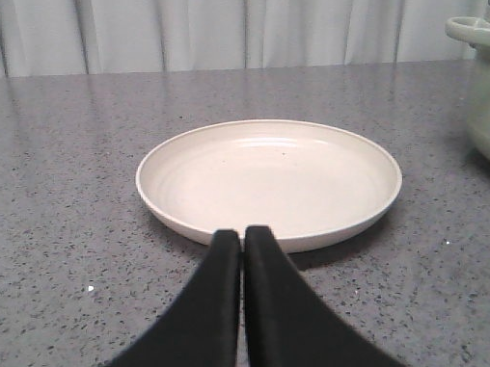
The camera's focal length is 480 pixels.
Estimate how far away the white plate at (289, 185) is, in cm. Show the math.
Actual size: about 18.7 cm
Edge pixels: (137, 171), (395, 196)
Size in the image = sqrt((395 - 137)^2 + (196 - 171)^2) = 259 px
Distance = focal length * actual size / size in the image = 480 * 18.7 / 259 = 34.7 cm
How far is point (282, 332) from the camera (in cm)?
7.3
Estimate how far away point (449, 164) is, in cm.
42.1
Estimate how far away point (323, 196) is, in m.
0.362
